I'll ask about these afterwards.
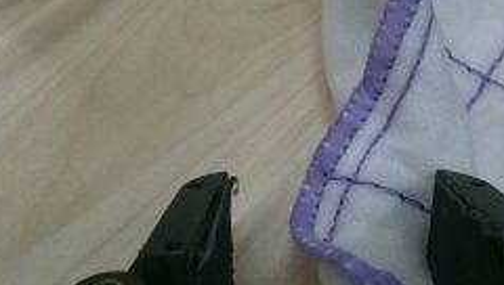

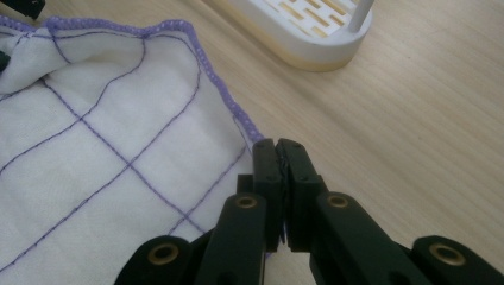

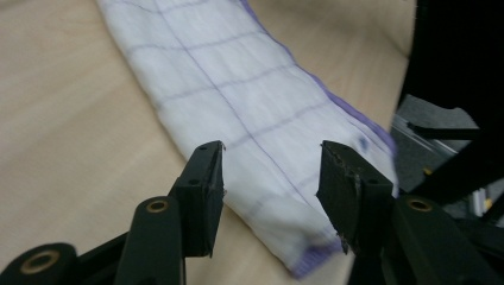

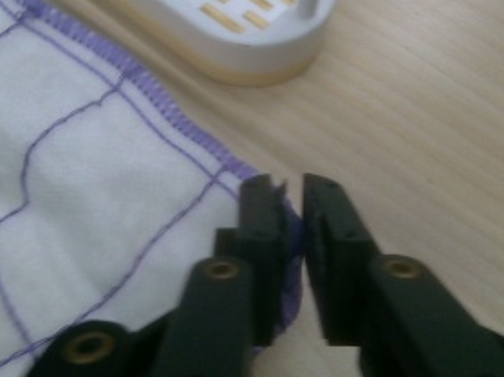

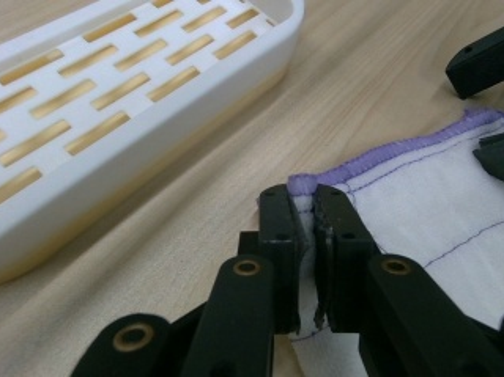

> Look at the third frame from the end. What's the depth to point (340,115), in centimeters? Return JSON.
{"answer_cm": 22}
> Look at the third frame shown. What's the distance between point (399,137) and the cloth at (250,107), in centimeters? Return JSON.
{"answer_cm": 109}
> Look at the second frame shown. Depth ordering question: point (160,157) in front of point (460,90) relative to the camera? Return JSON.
{"answer": true}
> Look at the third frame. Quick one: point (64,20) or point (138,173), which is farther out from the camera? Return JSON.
{"answer": "point (64,20)"}
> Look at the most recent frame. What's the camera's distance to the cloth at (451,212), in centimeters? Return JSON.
{"answer_cm": 11}
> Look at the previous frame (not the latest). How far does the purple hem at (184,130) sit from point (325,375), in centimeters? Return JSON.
{"answer_cm": 9}
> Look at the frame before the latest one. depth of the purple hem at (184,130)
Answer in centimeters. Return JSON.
{"answer_cm": 14}
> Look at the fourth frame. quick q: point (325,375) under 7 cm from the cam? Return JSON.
{"answer": false}
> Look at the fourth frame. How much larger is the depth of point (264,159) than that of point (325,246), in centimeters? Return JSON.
{"answer_cm": 7}
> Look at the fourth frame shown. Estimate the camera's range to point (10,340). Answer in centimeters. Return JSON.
{"answer_cm": 12}
